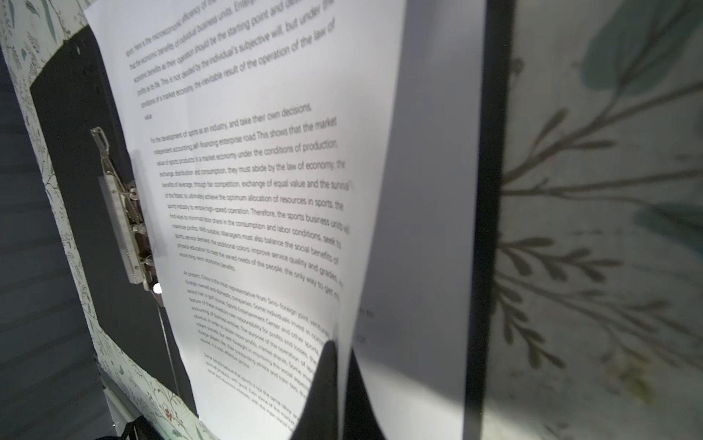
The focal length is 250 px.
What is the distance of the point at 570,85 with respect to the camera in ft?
0.185

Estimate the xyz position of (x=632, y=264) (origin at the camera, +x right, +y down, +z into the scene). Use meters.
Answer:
(0.068, 0.011, 0.057)

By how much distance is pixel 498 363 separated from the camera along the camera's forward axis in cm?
7.8

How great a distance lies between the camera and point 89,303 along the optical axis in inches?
15.13

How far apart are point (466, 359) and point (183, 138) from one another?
0.528 ft

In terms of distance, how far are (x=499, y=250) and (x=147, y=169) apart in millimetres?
200

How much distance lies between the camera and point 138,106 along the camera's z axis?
0.505 feet

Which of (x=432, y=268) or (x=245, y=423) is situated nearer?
(x=432, y=268)

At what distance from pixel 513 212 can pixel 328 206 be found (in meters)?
0.059

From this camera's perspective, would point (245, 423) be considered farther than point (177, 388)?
No

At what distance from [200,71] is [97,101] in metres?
0.149

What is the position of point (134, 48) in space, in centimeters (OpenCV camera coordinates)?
(-11.8, -8.9, 14.1)

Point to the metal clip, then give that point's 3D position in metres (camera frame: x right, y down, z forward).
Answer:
[125,217], at (-0.137, 0.002, 0.158)

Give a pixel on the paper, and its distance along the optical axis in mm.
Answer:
[247, 191], 115 mm

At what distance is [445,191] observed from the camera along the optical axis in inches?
2.91

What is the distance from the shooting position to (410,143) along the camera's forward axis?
0.075 metres

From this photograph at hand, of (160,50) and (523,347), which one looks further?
(160,50)

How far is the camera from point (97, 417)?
49.2 cm

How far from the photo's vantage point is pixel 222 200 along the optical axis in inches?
5.03
